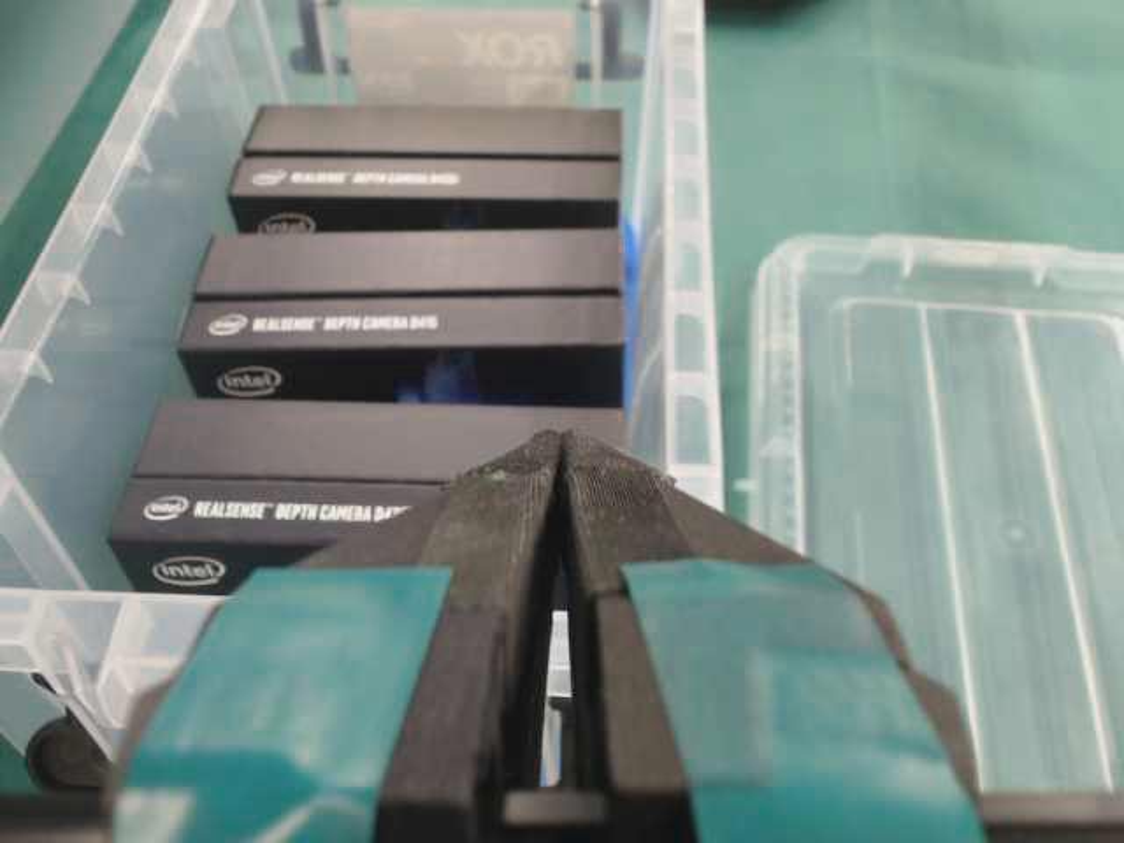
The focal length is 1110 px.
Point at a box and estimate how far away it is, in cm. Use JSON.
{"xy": [494, 317], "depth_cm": 36.0}
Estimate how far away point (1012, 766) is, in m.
0.37
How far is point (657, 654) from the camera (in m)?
0.08
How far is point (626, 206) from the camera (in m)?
0.45
